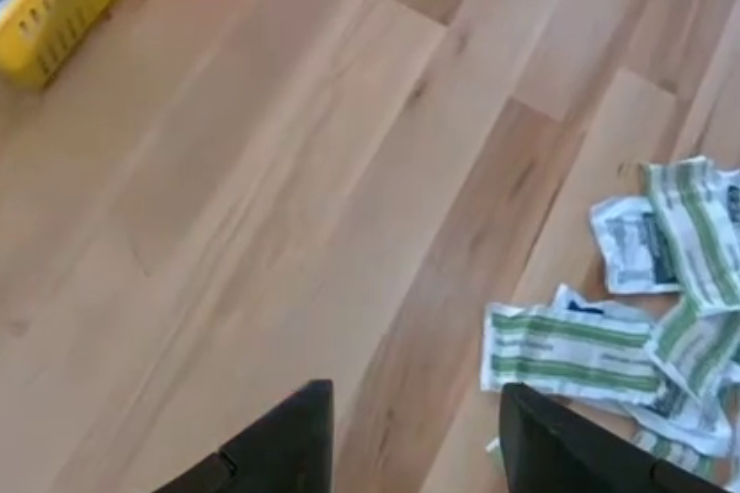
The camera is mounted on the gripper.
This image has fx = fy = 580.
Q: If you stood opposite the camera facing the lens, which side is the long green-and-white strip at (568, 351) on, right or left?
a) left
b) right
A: a
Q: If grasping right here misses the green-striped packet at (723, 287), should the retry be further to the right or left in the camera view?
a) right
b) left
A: a
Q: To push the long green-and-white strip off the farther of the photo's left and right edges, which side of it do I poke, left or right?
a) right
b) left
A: a
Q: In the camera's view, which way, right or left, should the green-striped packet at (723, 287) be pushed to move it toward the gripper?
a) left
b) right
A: a
